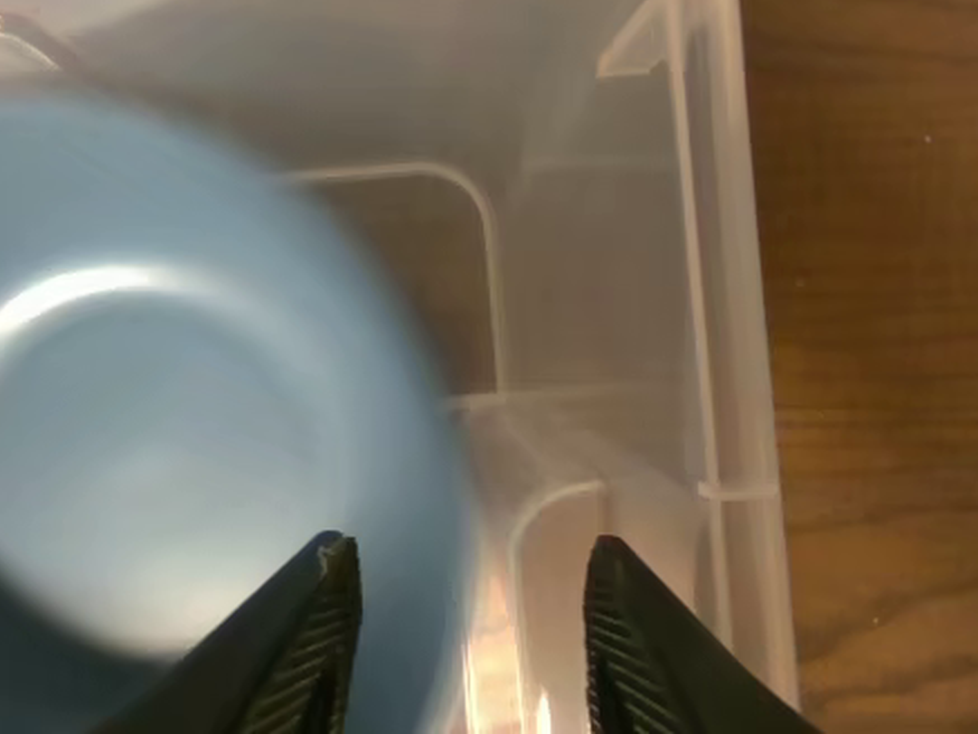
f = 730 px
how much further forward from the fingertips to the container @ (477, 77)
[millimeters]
About 155 mm along the axis.

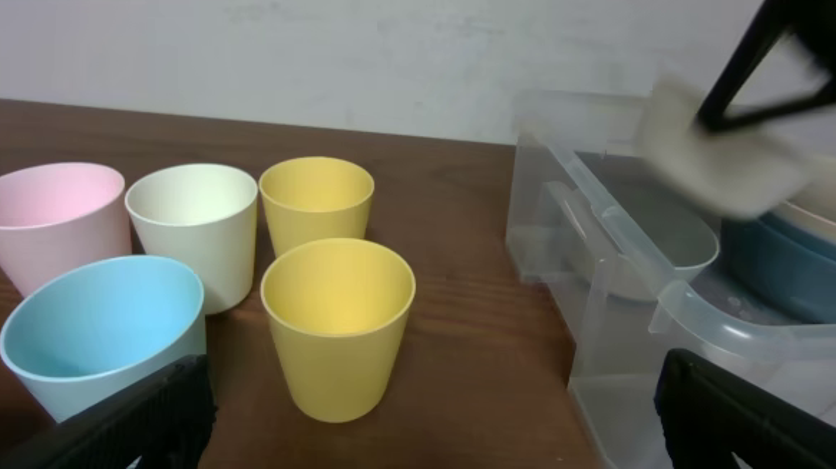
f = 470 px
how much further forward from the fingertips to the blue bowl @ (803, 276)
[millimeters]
About 215 mm along the axis.

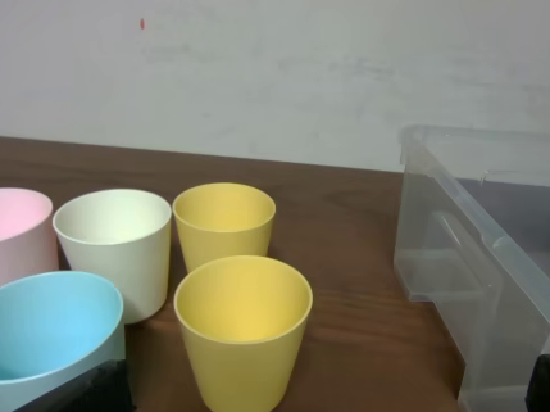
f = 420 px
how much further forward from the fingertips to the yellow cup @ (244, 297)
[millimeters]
About 155 mm along the axis.

